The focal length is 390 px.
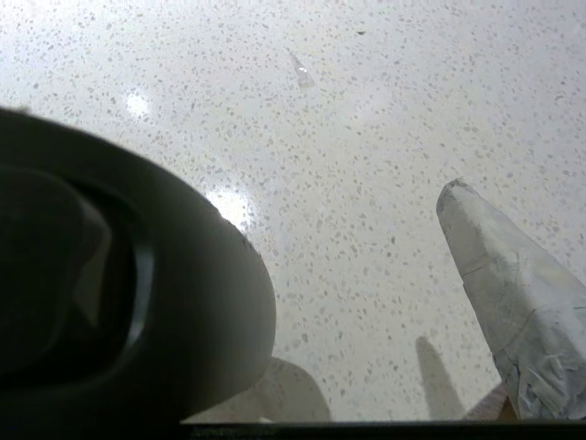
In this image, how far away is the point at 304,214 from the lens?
245mm

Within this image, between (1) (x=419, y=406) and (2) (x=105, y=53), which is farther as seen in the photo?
(2) (x=105, y=53)

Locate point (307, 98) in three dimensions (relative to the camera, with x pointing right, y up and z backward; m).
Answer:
(0.009, 0.082, -0.268)

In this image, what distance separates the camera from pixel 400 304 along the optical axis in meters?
0.233

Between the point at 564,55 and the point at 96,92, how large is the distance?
1.089ft

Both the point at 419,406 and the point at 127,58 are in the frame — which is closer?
the point at 419,406

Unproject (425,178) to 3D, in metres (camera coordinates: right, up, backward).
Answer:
(0.084, 0.027, -0.257)

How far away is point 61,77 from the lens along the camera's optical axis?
26.9 centimetres

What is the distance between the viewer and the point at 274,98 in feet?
0.876

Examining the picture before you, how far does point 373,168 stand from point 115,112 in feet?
0.593

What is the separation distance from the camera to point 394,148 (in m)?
0.263

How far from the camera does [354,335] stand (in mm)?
225

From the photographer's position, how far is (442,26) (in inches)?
11.27

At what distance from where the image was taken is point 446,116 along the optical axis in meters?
0.269

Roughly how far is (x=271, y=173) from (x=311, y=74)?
0.079 m

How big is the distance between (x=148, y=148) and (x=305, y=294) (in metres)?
0.141

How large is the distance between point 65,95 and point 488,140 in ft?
0.955

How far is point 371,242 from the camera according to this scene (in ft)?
0.799

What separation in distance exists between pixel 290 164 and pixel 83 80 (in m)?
0.164

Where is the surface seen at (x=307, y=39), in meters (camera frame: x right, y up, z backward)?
(0.010, 0.128, -0.280)
